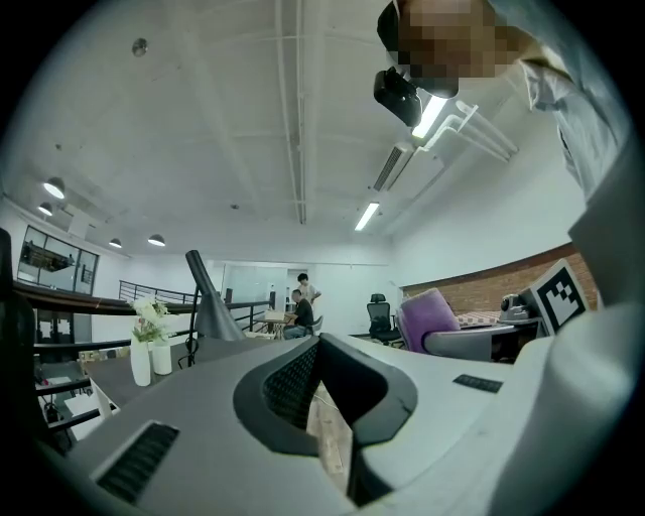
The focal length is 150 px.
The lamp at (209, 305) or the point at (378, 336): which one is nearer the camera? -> the lamp at (209, 305)
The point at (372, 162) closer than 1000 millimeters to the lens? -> no
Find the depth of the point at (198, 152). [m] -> 1.954 meters
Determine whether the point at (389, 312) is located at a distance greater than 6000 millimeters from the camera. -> no
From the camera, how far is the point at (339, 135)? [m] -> 1.929 meters
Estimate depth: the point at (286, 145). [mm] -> 2153 millimeters
